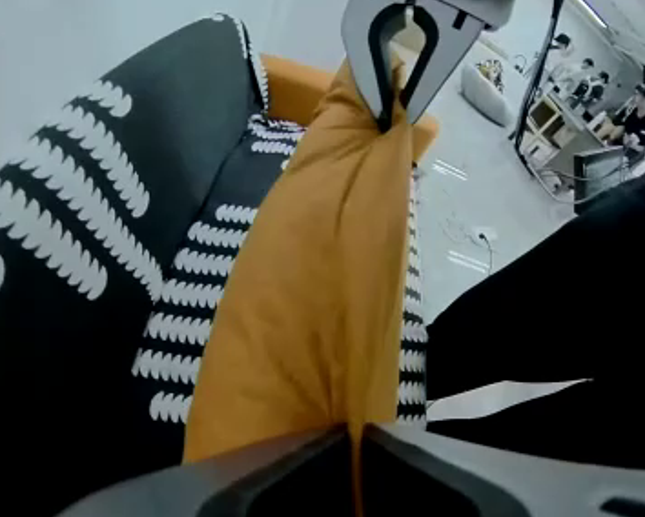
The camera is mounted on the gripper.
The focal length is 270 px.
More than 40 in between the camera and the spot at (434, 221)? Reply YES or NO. YES
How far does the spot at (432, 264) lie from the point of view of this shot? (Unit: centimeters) 128.5 cm.
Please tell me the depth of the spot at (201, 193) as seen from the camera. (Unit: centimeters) Approximately 57.7 cm.
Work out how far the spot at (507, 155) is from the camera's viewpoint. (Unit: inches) The camera is 96.0 in from the spot at (507, 155).
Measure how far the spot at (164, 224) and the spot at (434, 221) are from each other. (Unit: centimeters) Looks like 136.6 cm.
